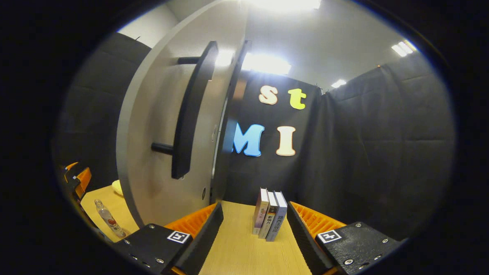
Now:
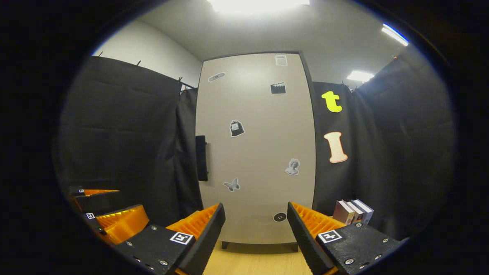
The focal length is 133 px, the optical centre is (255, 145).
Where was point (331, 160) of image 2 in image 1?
[278, 152]
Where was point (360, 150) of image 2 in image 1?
[311, 149]
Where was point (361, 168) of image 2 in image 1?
[308, 166]
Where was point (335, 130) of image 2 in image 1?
[291, 125]
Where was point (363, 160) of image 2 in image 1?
[312, 159]
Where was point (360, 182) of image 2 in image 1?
[304, 179]
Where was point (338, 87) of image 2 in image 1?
[310, 87]
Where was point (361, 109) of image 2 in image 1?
[324, 110]
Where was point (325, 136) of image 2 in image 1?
[278, 128]
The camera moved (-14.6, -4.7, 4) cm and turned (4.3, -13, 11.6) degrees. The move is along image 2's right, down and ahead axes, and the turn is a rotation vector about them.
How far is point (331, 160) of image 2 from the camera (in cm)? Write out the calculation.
In image 1: (278, 152)
Lens distortion: too large to triangulate
Depth by eye ≈ 75.7 cm
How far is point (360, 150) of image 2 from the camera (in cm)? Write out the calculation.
In image 1: (311, 149)
Lens distortion: too large to triangulate
Depth by eye ≈ 68.0 cm
